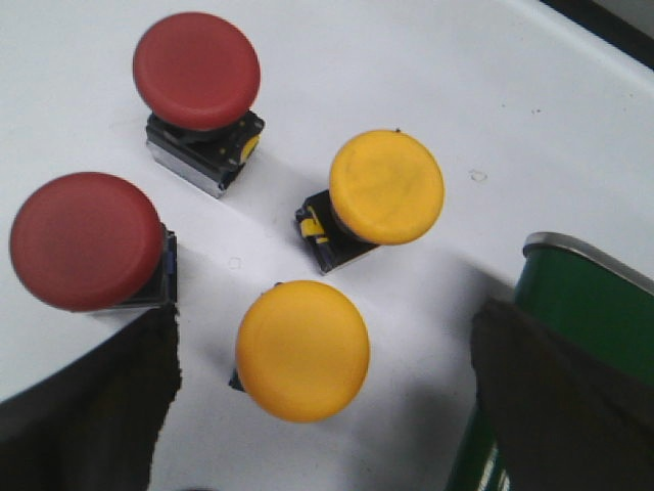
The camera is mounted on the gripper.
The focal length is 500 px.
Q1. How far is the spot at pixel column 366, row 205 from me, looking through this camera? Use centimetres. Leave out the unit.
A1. 15.5

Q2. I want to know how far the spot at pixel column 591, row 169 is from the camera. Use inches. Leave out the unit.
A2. 10.5

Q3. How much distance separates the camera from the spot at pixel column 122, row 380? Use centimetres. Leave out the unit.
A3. 8.6

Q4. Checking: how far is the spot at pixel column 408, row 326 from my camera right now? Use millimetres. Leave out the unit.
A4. 227

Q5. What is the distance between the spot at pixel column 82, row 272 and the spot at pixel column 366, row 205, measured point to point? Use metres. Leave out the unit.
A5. 0.082

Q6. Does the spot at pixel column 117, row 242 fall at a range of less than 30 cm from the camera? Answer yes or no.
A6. yes

